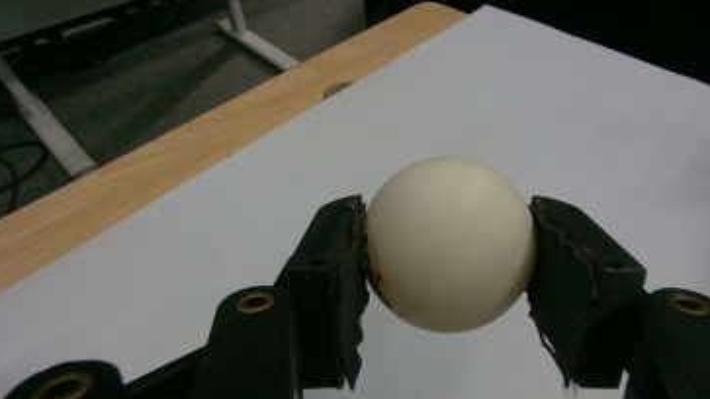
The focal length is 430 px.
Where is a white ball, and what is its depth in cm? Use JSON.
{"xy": [450, 235], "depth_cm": 8.9}
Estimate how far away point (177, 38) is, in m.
1.68
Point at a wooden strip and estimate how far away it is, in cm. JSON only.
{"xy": [53, 223], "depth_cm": 34.0}
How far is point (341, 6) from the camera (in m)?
1.87
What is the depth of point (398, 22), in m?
0.56
